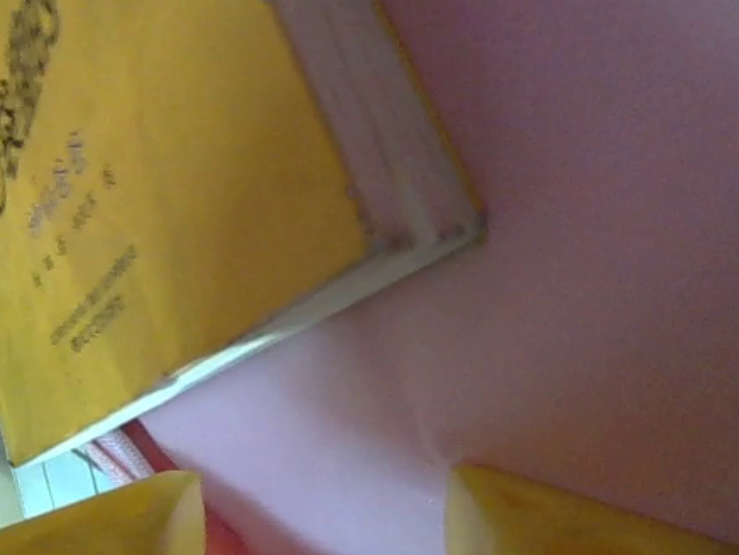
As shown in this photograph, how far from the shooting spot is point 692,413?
6.9 cm

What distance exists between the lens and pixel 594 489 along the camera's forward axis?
0.080m

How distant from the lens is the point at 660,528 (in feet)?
0.243

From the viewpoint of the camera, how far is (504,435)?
0.285 feet

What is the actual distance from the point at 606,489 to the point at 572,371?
1.4cm

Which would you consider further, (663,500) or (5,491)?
(5,491)

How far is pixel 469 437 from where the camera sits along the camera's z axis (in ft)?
0.300

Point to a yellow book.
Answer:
(107, 100)

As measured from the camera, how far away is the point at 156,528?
73mm

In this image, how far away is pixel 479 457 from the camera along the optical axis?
0.299 feet

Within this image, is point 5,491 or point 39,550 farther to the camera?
point 5,491

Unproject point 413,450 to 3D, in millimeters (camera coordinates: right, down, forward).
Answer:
(6, 26, 100)

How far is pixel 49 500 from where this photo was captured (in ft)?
1.318

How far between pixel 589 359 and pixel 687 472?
0.014m

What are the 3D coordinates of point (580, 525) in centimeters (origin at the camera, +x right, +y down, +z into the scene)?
(2.3, 2.7, 7.5)
